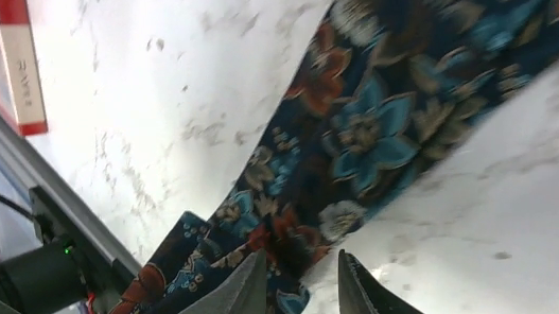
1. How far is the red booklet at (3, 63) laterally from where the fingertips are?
left by 23.3 centimeters
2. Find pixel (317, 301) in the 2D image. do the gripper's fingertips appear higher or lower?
higher
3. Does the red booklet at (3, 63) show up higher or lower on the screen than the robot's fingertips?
higher
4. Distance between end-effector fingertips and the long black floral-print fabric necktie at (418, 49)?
8.0 centimeters
